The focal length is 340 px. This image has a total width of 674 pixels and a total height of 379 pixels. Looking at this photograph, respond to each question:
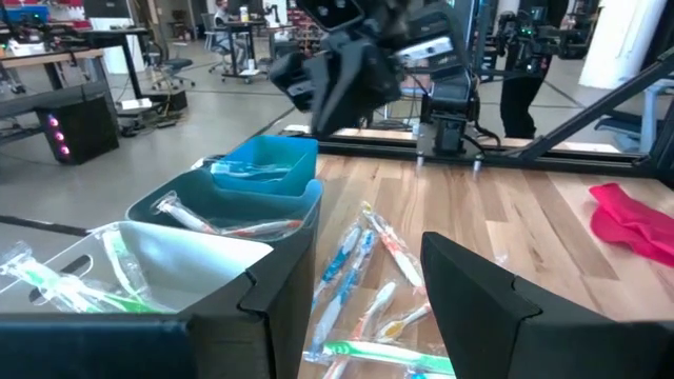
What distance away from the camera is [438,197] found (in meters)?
0.559

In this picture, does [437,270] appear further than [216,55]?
No

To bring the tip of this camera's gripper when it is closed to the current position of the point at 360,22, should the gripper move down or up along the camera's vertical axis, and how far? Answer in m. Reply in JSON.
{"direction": "up", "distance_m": 0.164}

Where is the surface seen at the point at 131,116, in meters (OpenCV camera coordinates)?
(-2.203, -0.805, 3.583)

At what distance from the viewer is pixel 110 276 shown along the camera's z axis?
1.033 feet

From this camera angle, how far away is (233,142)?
3298mm

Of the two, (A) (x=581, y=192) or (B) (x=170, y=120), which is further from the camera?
(B) (x=170, y=120)

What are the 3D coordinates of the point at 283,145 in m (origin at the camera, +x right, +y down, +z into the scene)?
(-0.100, -0.084, 0.620)

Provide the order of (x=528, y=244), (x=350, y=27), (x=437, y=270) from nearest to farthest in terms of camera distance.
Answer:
(x=437, y=270), (x=350, y=27), (x=528, y=244)

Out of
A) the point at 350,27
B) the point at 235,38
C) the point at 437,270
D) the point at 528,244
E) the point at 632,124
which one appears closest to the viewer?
the point at 437,270

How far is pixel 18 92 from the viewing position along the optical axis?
121.17 inches

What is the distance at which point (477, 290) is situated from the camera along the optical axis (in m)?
0.071

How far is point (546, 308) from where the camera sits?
0.198 feet

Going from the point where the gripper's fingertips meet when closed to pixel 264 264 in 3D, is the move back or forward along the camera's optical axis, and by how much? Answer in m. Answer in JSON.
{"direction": "back", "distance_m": 0.029}

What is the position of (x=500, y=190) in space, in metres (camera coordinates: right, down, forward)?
(0.275, -0.004, 0.578)

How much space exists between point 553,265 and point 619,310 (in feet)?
0.248

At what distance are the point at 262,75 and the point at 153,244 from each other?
5790 millimetres

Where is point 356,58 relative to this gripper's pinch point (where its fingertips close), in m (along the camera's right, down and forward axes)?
(0.004, -0.125, 0.159)

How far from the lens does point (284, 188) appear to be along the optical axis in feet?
1.585

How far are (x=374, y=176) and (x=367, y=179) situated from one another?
2.1cm

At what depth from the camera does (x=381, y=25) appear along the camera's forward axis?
10.87 inches

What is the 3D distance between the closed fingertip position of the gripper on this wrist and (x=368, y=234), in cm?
34.6

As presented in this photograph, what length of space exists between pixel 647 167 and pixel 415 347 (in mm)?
589

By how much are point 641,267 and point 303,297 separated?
484 millimetres

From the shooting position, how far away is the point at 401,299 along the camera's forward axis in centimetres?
36.2

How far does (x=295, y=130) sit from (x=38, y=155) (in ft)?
11.308
